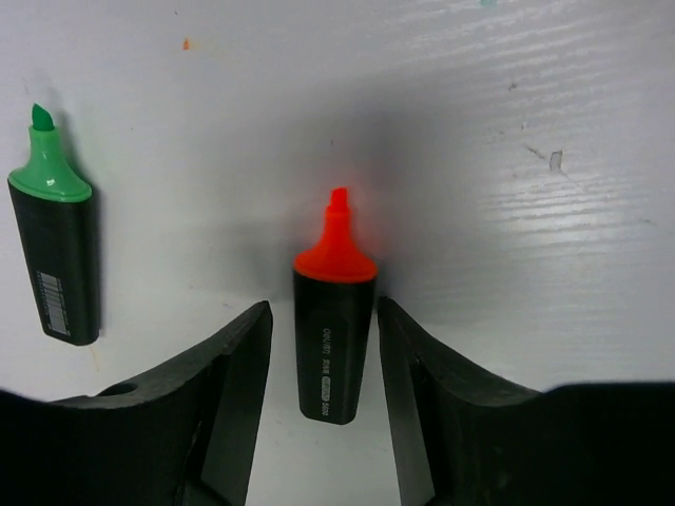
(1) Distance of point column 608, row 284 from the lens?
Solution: roughly 5.1 inches
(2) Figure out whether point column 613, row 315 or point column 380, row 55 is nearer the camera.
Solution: point column 380, row 55
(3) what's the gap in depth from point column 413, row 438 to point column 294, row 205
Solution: roughly 2.1 inches
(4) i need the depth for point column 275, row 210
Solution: roughly 5.4 inches
